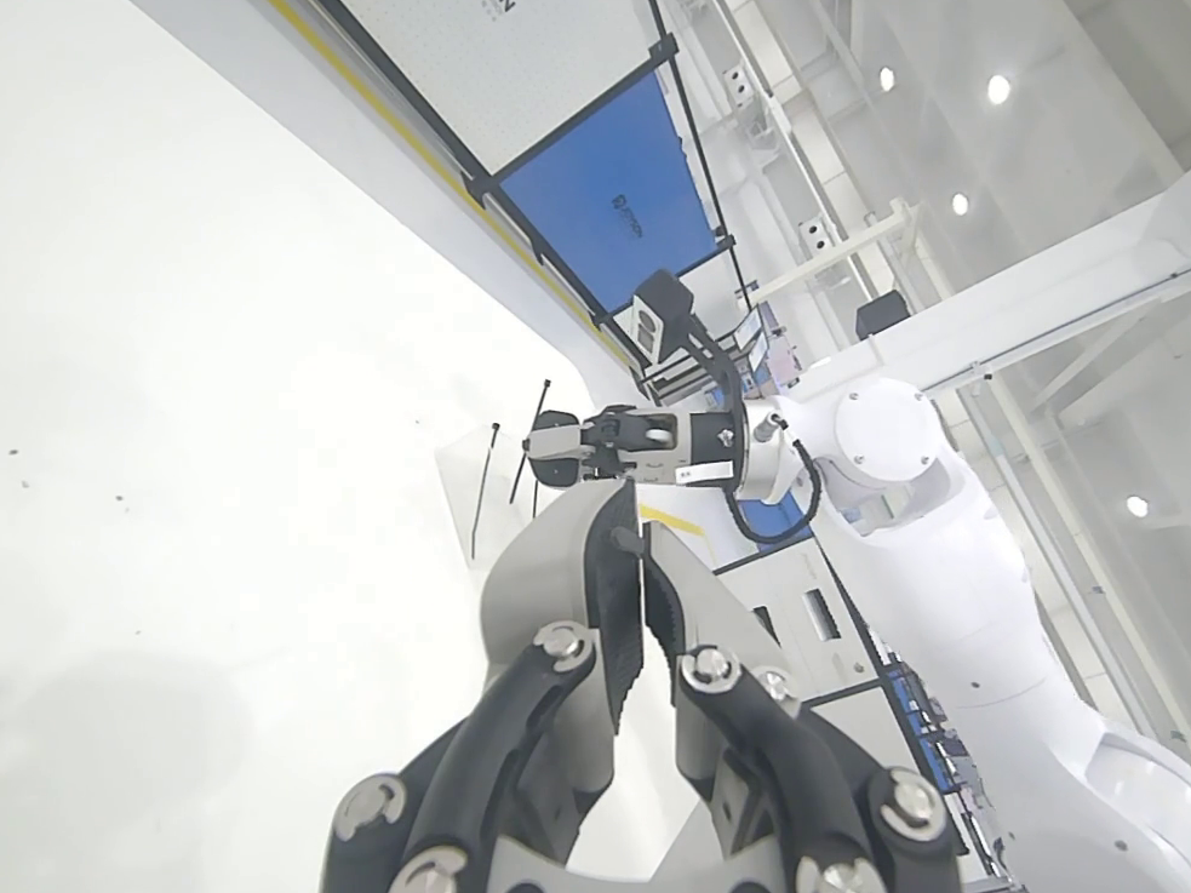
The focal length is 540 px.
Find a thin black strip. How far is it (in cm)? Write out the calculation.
Pixel: (660, 53)
Opposite edges: (501, 181), (675, 40)
Span in pixels = sqrt((675 - 501)^2 + (181 - 40)^2) = 224 px
Physical span: about 80.3 cm
Distance = focal length * physical span / span in pixels = 540 * 80.3 / 224 = 193.6 cm
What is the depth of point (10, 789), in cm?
14.5
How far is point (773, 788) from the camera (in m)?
0.07
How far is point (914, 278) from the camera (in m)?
3.92
